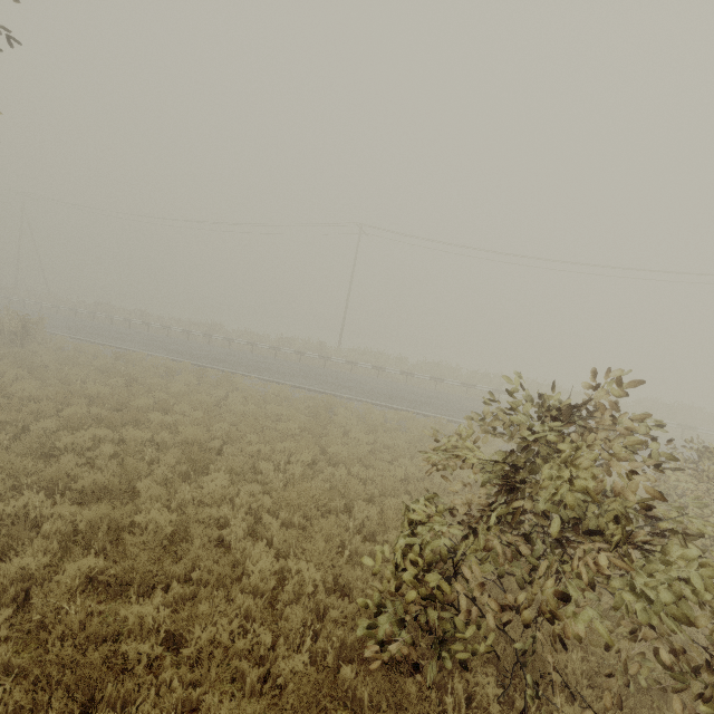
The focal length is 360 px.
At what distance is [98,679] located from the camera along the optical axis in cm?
336

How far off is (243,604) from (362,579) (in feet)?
5.86

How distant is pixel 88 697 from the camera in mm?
3410

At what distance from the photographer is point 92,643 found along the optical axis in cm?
388

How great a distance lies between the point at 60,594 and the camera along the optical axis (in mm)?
4102

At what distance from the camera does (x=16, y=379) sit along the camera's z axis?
12141 mm

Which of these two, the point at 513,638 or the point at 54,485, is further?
the point at 54,485

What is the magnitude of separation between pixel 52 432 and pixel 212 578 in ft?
23.2

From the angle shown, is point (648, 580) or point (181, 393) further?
point (181, 393)

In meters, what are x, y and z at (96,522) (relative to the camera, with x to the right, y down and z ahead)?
(-4.12, 2.62, 5.64)

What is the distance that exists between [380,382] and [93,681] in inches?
783

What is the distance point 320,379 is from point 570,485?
58.0 feet

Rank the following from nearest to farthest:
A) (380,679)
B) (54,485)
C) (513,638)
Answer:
(380,679) < (513,638) < (54,485)

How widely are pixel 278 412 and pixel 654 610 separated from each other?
11.3 m

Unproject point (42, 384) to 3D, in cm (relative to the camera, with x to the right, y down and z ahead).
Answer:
(-1073, 93, 1220)

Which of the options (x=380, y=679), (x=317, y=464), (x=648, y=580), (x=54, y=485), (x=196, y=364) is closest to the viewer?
(x=648, y=580)

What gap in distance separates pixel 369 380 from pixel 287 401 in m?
7.95

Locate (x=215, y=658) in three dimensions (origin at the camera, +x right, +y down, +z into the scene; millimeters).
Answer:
(-1526, 3262, 3859)

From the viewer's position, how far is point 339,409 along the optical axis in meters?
13.9

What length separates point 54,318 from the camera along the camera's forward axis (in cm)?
2794

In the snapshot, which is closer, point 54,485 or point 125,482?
point 54,485

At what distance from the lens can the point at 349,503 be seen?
311 inches
